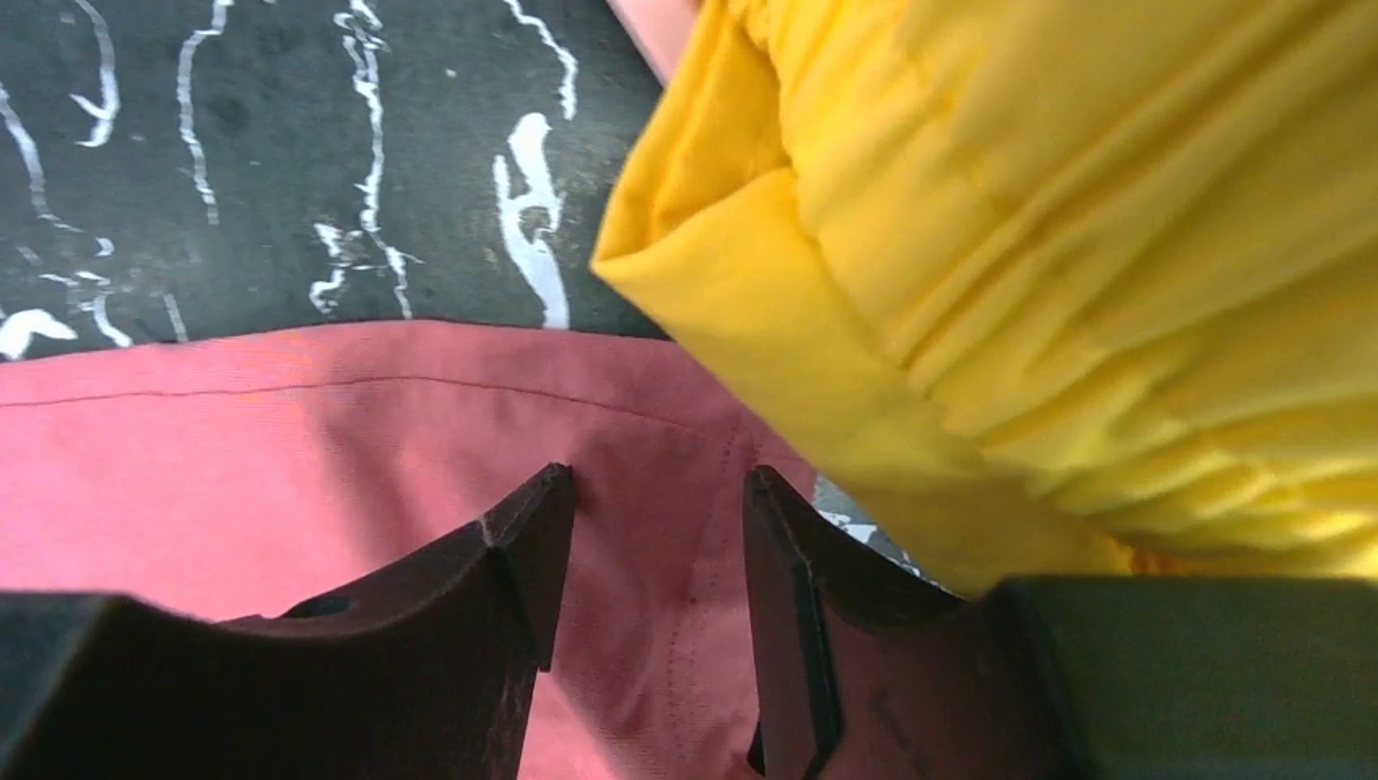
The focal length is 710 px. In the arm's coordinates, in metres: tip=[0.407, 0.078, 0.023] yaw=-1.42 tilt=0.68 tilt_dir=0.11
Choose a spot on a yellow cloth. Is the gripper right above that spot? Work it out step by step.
Yellow cloth: pixel (902, 268)
Where the gripper would land: (653, 467)
Offset right in the image ≈ 0.025 m
Offset up in the image ≈ 0.046 m
Image right, in the arm's axes = (cos(yaw), sin(yaw)) = (cos(-1.42), sin(-1.42)) = (0.150, -0.989)
Image up, in the arm's axes = (-sin(yaw), cos(yaw)) = (0.989, 0.150)
Move = offset right * image right + offset up * image up = 0.025 * (0.150, -0.989) + 0.046 * (0.989, 0.150) = (0.049, -0.018) m
Target = tip + move = (0.407, 0.078) + (0.049, -0.018) = (0.456, 0.060) m
Distance to move = sqrt(0.049^2 + (-0.018)^2) = 0.052 m
Lined up (within 0.02 m)? 0.052 >= 0.02, so no
